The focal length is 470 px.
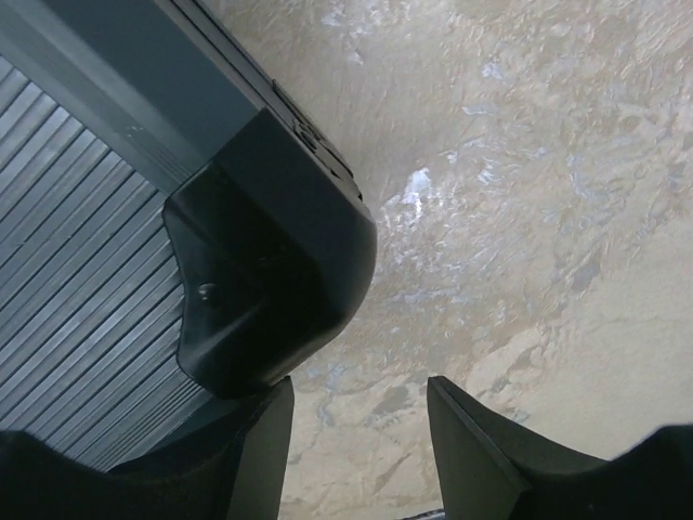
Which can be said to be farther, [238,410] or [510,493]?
[238,410]

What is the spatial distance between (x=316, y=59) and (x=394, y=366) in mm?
145

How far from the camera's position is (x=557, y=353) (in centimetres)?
24.1

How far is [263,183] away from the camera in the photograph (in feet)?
0.280

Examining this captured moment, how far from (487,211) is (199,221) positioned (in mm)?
148

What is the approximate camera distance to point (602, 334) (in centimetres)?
23.9

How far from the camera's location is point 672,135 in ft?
0.644

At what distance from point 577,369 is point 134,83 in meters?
0.250

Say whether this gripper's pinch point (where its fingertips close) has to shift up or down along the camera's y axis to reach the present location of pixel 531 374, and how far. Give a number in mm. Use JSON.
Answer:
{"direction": "down", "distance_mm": 23}

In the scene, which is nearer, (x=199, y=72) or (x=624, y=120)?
(x=199, y=72)

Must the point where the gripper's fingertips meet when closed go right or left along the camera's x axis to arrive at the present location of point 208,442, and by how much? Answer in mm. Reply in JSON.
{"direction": "left", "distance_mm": 29}

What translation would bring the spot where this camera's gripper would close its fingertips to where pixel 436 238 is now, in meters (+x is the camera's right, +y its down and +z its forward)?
(0.036, -0.047, 0.060)

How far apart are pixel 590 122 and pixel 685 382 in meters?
0.176

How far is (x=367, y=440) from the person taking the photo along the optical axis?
0.830 ft

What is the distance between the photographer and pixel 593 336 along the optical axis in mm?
239

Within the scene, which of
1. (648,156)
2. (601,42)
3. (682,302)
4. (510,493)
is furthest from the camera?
(682,302)

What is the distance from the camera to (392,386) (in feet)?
0.783

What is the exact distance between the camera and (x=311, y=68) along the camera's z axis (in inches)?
6.75

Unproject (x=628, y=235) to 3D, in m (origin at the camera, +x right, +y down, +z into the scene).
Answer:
(0.133, -0.012, 0.215)

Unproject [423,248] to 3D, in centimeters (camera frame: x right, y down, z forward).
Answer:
(3.4, -0.5, 20.7)

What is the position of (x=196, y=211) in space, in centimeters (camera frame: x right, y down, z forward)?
(-2.6, -0.8, 8.4)

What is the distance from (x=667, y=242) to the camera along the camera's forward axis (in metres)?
0.219

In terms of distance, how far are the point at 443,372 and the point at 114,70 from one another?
0.204 m

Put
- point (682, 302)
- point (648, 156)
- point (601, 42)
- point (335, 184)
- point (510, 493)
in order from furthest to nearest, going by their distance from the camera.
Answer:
point (682, 302) → point (648, 156) → point (601, 42) → point (335, 184) → point (510, 493)

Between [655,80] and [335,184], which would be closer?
[335,184]

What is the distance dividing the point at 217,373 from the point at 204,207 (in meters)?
0.038

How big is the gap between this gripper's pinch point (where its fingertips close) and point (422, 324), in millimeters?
85
